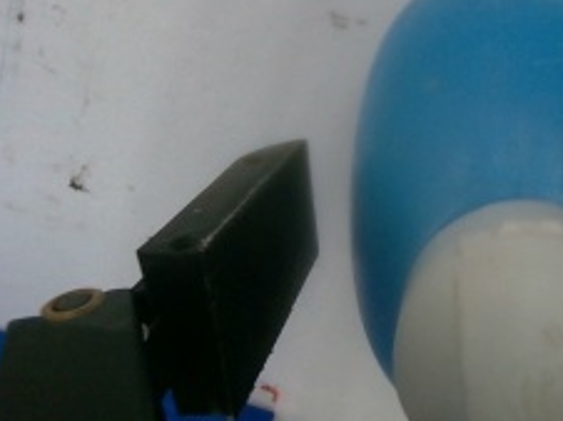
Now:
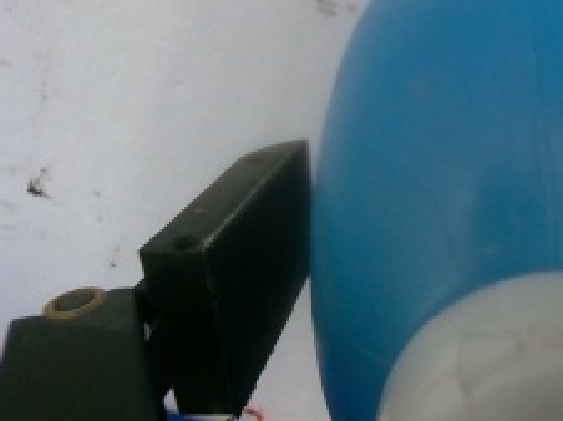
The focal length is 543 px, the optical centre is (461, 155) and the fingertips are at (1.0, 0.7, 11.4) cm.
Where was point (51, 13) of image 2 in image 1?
[94, 27]
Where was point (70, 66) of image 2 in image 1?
[110, 73]
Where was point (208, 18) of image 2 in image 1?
[233, 31]
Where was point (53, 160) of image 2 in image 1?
[93, 158]
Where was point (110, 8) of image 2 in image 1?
[147, 23]
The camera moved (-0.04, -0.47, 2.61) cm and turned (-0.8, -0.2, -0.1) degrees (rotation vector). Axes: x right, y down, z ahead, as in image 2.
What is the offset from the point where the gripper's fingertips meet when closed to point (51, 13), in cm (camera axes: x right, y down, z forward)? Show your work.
In image 1: (94, 27)
Lens distortion: small
Without the rotation = (94, 27) rotated by (0.8, 0.2, 0.1) degrees = (96, 19)
Disparity in x = 96 - 51 = 45 px
Pixels from centre = 96 - 461 = -365 px
Depth = (focal length · move right - pixels from centre · move ahead) / disparity = (543 · (-0.04) - (-365) · 2.61) / 45 = (-21.72 - (-952.65)) / 45 = 930.93 / 45 = 20.7 cm
Right of the camera ≈ -15.8 cm
Down from the camera ≈ -5.5 cm
Offset = (right, down, depth) - fingertips = (-15.8, -5.5, 20.7) - (1.0, 0.7, 11.4) = (-16.8, -6.2, 9.3) cm
Would the fingertips close on that exact spot? no
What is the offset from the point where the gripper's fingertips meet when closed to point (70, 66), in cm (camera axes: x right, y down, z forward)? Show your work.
In image 1: (110, 73)
Lens distortion: small
Without the rotation = (110, 73) rotated by (0.8, 0.2, 0.1) degrees = (112, 65)
Disparity in x = 112 - 70 = 42 px
Pixels from centre = 112 - 461 = -349 px
Depth = (focal length · move right - pixels from centre · move ahead) / disparity = (543 · (-0.04) - (-349) · 2.61) / 42 = (-21.72 - (-910.89)) / 42 = 889.17 / 42 = 21.2 cm
Right of the camera = (x - centre x) · depth / focal length = (70 - 461) · 21.2 / 543 = -15.3 cm
Down from the camera = (y - centre y) · depth / focal length = (66 - 155) · 21.2 / 543 = -3.5 cm
Offset = (right, down, depth) - fingertips = (-15.3, -3.5, 21.2) - (1.0, 0.7, 11.4) = (-16.3, -4.2, 9.8) cm
Would the fingertips close on that exact spot? no
